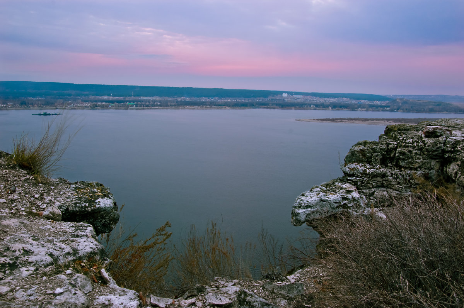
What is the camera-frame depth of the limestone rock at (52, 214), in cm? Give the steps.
Edges: (43, 211), (61, 219)
Actual size parallel to the image plane ≈ 21.7 cm
Size in pixels = √((61 - 43)² + (219 - 211)²) = 20 px
Focal length ≈ 300 px
Distance = focal length · actual size / size in pixels = 300 · 21.7 / 20 = 325.5 cm
